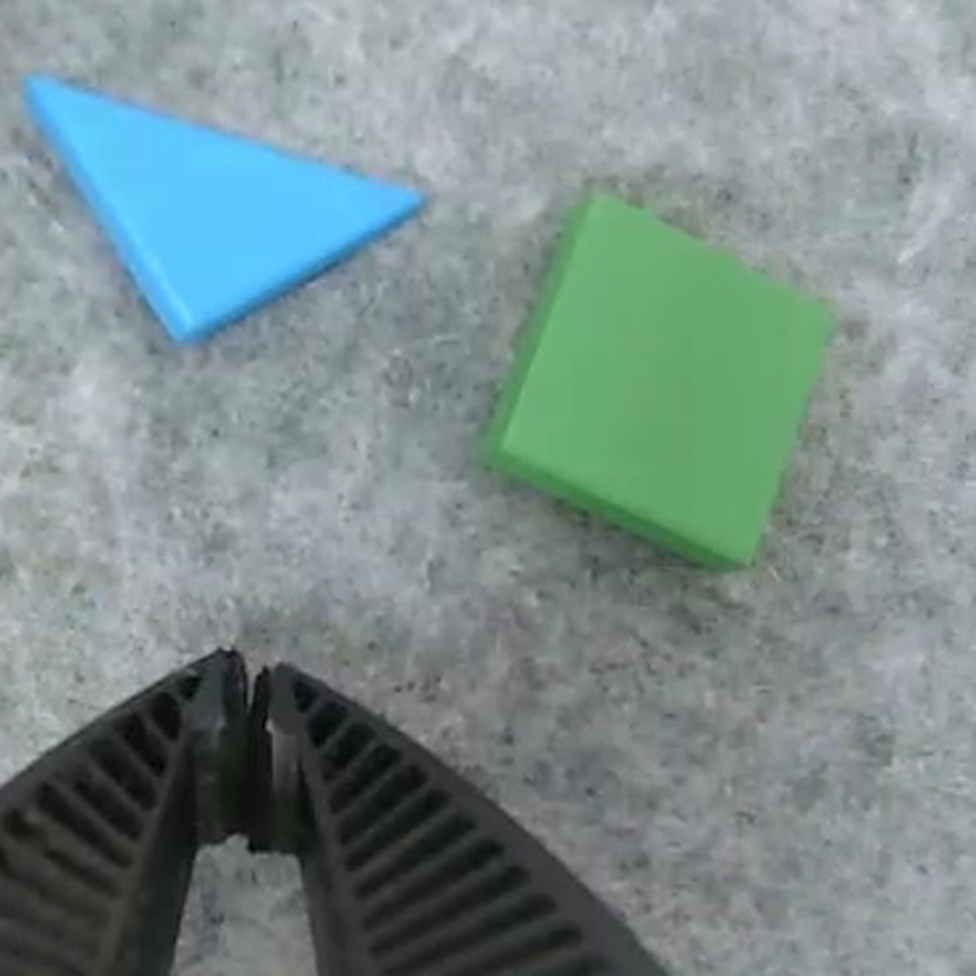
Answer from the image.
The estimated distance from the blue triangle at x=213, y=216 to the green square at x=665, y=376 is 57 mm.
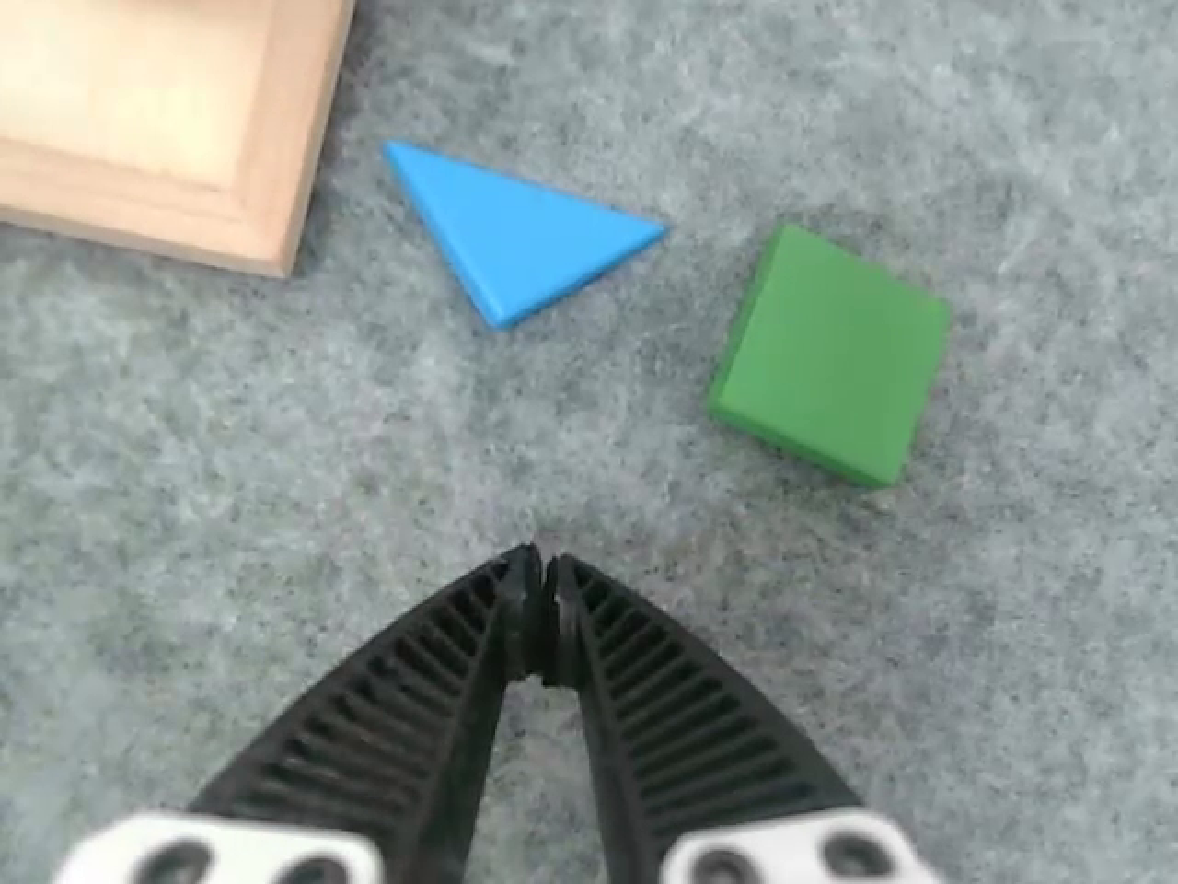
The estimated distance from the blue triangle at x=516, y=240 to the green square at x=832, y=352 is 57 mm.
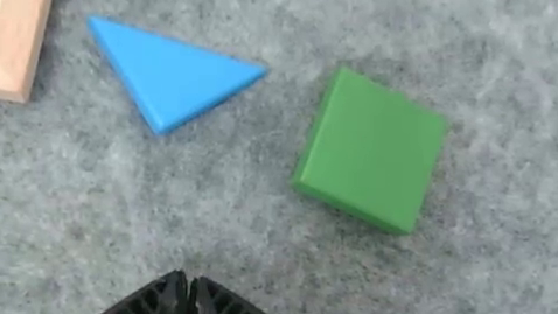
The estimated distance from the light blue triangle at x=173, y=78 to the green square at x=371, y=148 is 57 mm.
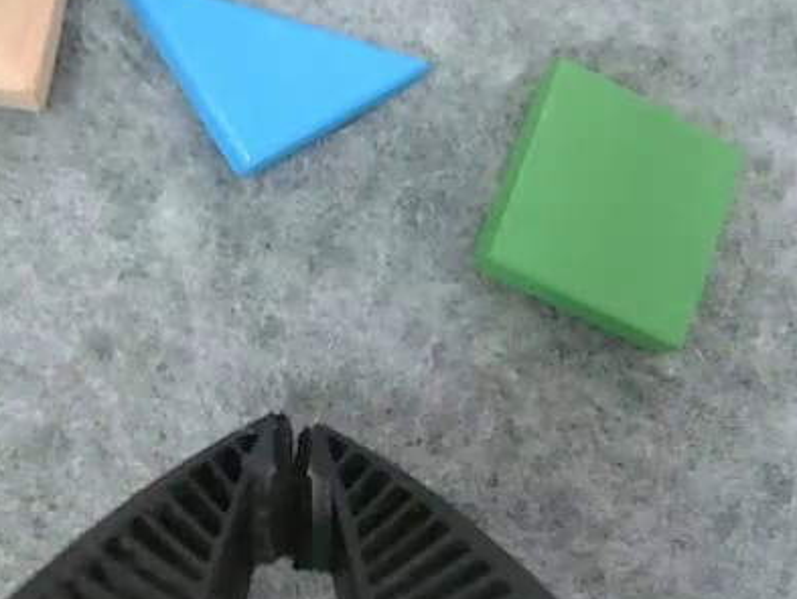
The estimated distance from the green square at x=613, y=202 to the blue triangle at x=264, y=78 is 57 mm.
